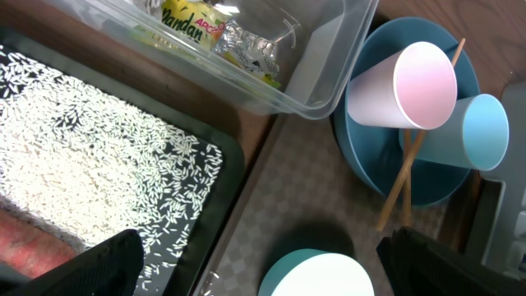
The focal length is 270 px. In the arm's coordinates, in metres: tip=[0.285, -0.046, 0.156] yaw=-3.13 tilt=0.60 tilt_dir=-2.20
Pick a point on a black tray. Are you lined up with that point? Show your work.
Black tray: pixel (210, 222)
Going straight down, the gripper lands at: (196, 186)
Error right in the picture ≈ 0.013 m
Error up in the picture ≈ -0.033 m
Picture right, in the arm's axes = (cos(yaw), sin(yaw)) = (cos(-3.13), sin(-3.13)) = (-1.000, -0.012)
Picture up, in the arm's axes = (-sin(yaw), cos(yaw)) = (0.012, -1.000)
Move = error right · picture right + error up · picture up = 0.013 · (-1.000, -0.012) + (-0.033) · (0.012, -1.000) = (-0.013, 0.033) m
Goal = tip + move = (0.285, -0.046) + (-0.013, 0.033) = (0.272, -0.013) m
Length of the move = √((-0.013)² + 0.033²) = 0.035 m
Lined up (within 0.02 m)? 0.035 ≥ 0.02, so no
